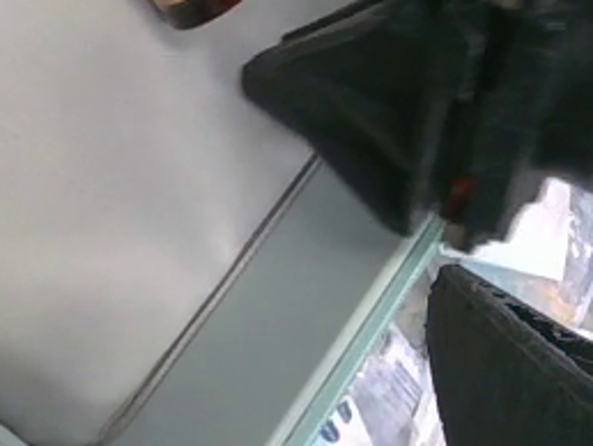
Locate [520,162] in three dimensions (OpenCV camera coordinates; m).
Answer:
(0.053, -0.015, 0.221)

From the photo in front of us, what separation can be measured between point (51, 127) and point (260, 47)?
9.0 centimetres

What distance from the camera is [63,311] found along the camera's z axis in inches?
11.72

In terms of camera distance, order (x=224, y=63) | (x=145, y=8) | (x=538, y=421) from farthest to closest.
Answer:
(x=224, y=63) → (x=145, y=8) → (x=538, y=421)

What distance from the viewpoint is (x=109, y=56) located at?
0.301 meters

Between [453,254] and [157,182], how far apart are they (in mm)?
158

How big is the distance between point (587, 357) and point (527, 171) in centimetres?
12.7

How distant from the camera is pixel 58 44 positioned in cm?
28.9

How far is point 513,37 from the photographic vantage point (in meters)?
0.202

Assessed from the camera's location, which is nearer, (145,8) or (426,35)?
(426,35)

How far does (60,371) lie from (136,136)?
0.084 m

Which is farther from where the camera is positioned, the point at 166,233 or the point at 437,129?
the point at 166,233

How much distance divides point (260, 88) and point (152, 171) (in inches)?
2.20

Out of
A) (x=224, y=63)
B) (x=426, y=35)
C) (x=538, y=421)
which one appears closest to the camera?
(x=538, y=421)

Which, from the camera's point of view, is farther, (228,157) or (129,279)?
(228,157)

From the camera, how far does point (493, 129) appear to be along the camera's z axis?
0.219 meters

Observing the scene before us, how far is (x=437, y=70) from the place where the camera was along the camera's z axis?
0.219 metres

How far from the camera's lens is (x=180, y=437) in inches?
11.26

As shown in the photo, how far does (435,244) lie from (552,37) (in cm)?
11.1

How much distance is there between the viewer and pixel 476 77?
0.217 meters

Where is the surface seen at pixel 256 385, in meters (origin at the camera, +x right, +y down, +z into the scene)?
(-0.013, 0.050, 0.285)

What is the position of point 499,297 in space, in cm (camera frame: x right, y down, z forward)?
(2.8, 1.0, 12.8)

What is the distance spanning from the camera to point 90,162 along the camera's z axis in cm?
29.9
